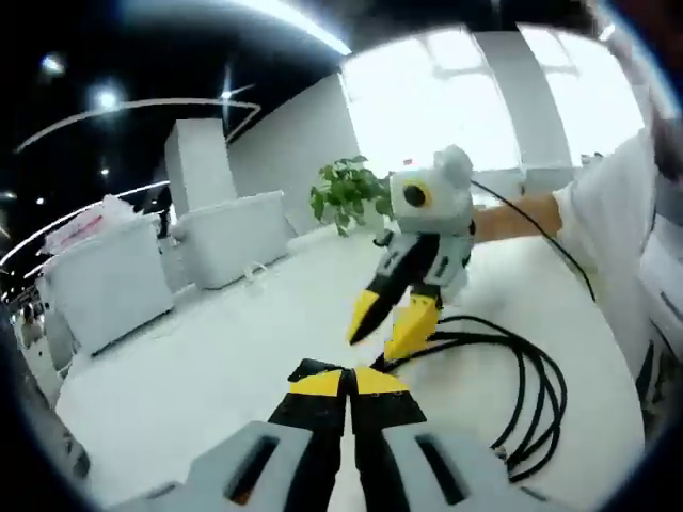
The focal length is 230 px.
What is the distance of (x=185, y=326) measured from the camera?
1.223 ft

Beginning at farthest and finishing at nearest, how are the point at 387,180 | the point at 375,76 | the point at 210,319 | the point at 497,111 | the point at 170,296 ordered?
the point at 375,76 > the point at 497,111 > the point at 387,180 > the point at 170,296 > the point at 210,319

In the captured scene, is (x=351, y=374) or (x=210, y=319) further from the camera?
(x=210, y=319)

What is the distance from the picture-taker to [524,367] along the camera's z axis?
5.03 inches

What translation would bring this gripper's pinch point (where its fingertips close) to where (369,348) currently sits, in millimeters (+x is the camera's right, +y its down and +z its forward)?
(24, 43, 102)

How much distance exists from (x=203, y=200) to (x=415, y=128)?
2740mm

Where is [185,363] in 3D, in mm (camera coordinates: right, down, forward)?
(-245, 154, 243)

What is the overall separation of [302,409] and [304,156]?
339.1 cm

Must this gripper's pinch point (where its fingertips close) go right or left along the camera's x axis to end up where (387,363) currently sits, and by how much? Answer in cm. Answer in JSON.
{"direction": "right", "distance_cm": 3.9}

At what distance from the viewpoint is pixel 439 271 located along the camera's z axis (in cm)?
18.5

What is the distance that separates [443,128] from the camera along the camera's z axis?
2.001 m

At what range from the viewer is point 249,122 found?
3269 mm

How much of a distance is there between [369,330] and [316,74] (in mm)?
3512

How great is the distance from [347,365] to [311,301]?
0.192m

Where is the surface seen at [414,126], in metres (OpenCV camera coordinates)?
(0.738, -1.517, 2.147)

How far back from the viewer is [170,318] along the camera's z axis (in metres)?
0.440

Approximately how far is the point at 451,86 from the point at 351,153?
152.7 centimetres

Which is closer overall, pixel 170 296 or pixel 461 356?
pixel 461 356

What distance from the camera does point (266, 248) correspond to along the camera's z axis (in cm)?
76.8

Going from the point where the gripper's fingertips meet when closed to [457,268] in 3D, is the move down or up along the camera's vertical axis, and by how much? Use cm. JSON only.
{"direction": "up", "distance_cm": 4.4}

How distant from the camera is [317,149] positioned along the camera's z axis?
2.860 metres

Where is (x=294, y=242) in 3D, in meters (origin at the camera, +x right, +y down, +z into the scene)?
(-0.303, -0.096, 1.202)

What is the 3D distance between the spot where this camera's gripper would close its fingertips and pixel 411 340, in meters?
0.061

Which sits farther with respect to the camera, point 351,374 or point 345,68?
point 345,68

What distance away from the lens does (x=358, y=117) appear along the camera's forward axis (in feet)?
7.967

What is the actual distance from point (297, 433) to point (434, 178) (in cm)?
20.7

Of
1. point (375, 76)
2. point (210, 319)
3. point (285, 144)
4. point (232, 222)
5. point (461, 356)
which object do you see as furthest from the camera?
point (285, 144)
